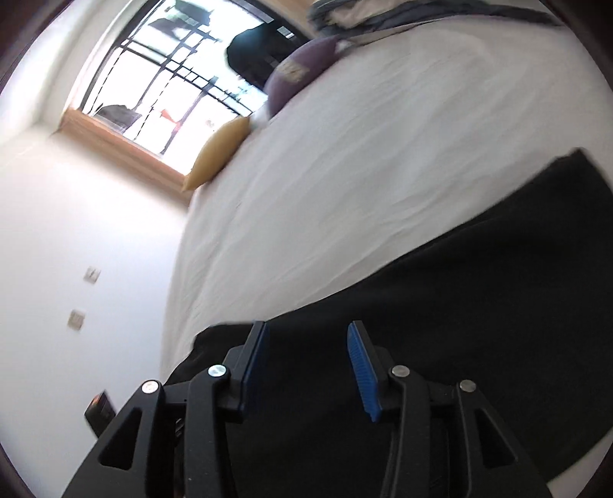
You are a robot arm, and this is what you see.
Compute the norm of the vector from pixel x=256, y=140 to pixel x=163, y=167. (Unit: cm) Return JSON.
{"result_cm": 201.6}

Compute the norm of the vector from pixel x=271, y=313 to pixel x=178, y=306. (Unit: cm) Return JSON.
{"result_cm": 37.4}

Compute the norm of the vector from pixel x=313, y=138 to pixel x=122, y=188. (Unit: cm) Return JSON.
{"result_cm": 222.1}

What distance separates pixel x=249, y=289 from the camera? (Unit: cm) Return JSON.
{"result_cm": 32.6}

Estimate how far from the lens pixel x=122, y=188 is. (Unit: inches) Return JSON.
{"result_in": 66.0}

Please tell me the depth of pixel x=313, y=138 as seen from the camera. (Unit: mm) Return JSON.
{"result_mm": 426}

